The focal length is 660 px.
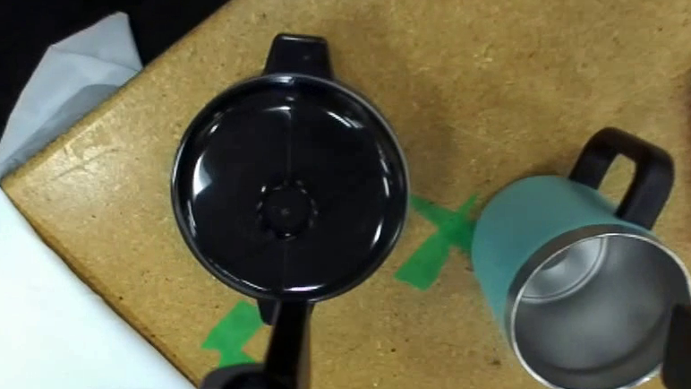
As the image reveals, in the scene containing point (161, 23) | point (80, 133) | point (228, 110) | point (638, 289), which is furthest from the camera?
point (161, 23)

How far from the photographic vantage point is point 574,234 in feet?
1.002

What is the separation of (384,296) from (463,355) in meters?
0.072

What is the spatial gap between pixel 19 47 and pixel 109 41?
0.162m

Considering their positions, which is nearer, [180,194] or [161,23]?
[180,194]

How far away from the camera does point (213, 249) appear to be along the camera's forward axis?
334 mm

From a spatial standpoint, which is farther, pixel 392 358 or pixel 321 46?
pixel 392 358

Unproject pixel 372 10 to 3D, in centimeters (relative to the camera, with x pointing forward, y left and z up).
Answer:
(38.3, -1.6, 10.4)

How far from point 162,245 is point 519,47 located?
0.252 meters

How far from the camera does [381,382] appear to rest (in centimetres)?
45.4

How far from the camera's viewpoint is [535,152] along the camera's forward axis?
40.4 cm

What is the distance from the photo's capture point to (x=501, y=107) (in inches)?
15.63

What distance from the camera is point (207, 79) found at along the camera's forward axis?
1.291 ft

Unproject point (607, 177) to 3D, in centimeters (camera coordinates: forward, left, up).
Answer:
(40.8, -16.4, 1.0)

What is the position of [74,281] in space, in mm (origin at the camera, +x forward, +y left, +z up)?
(429, 175, -57)

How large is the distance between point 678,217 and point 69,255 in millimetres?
393

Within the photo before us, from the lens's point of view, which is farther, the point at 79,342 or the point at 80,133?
the point at 79,342

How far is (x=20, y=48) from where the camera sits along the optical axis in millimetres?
1152

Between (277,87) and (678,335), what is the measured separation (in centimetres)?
21.4

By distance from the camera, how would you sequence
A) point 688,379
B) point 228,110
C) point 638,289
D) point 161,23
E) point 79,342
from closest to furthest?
point 688,379, point 228,110, point 638,289, point 79,342, point 161,23

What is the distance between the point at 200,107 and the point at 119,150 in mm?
57

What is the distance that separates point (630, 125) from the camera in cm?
39.9

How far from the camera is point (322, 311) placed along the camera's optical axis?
439 millimetres
